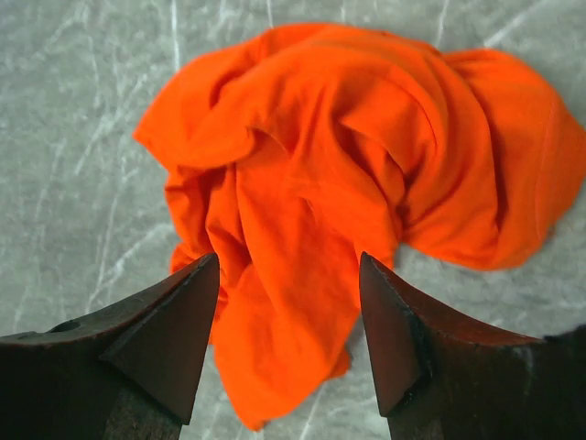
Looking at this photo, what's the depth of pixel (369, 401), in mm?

271 mm

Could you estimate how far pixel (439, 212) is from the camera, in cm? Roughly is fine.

23 cm

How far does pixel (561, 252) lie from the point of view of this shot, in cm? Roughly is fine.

22 cm

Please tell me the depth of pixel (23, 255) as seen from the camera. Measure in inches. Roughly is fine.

19 in

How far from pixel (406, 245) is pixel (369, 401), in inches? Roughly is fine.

5 in

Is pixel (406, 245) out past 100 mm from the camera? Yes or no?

yes

